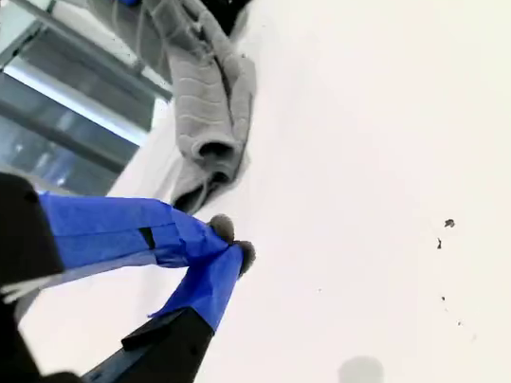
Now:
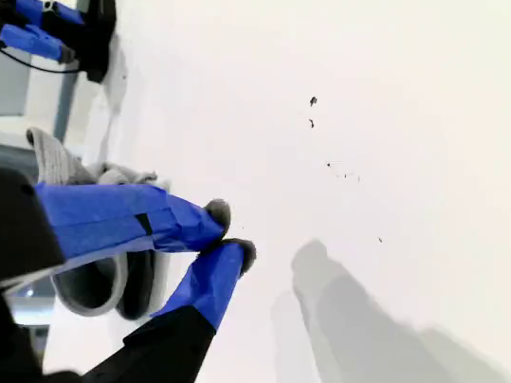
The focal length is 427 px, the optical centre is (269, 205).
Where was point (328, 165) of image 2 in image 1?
[442, 298]
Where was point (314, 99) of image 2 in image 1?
[451, 221]
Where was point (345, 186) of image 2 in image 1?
[453, 332]
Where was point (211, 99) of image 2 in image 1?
[333, 144]
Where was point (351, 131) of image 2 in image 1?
[481, 282]
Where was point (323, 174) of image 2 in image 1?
[432, 304]
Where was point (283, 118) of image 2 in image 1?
[408, 217]
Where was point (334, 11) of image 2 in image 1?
[508, 149]
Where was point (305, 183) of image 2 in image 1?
[408, 298]
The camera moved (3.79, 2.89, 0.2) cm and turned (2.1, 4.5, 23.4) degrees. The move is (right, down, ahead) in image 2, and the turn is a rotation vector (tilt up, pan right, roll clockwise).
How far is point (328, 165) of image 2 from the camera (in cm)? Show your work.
Same point in image 1: (442, 298)
Lens distortion: small
Corrected for the turn = (442, 298) rotated by (-2.1, -4.5, -23.4) degrees = (431, 243)
Parallax in x = 431 − 328 = 103 px
Pixels from centre = 431 − 269 = 162 px
Depth = (focal length × move right − pixels from centre × move ahead) ÷ parallax = (427 × 3.79 − 162 × 0.2) ÷ 103 = (1618.33 − 32.4) ÷ 103 = 1585.93 ÷ 103 = 15.4 cm
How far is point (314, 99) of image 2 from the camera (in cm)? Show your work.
Same point in image 1: (451, 221)
Lens distortion: small
Corrected for the turn = (451, 221) rotated by (-2.1, -4.5, -23.4) degrees = (408, 171)
Parallax in x = 408 − 314 = 94 px
Pixels from centre = 408 − 269 = 139 px
Depth = (focal length × move right − pixels from centre × move ahead) ÷ parallax = (427 × 3.79 − 139 × 0.2) ÷ 94 = (1618.33 − 27.8) ÷ 94 = 1590.53 ÷ 94 = 16.9 cm
